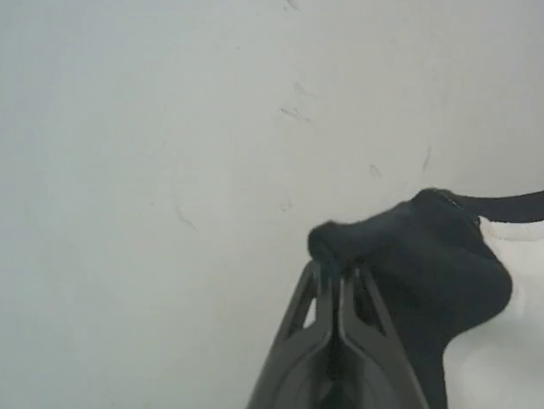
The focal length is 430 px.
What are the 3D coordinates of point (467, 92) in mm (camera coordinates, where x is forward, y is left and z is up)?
(408, -194, 113)

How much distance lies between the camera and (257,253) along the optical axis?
0.457 m

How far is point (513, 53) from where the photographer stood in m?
0.397

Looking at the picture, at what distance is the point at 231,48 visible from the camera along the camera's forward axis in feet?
1.236

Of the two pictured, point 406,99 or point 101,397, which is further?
point 101,397

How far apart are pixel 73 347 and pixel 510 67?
1.737 ft

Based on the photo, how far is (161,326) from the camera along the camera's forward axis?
47.8 cm

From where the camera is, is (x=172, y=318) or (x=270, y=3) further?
(x=172, y=318)

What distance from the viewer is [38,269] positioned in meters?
0.439

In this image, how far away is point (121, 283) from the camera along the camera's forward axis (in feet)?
1.488

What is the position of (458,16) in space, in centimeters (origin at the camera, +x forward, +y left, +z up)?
(38.0, -17.2, 17.7)

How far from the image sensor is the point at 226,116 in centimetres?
39.9

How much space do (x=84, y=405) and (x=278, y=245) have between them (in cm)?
27.3

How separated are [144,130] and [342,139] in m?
0.178

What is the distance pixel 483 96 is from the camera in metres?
0.411

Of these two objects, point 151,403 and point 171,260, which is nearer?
point 171,260

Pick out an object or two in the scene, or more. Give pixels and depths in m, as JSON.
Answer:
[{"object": "pale wall", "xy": [56, 122], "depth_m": 0.388}]
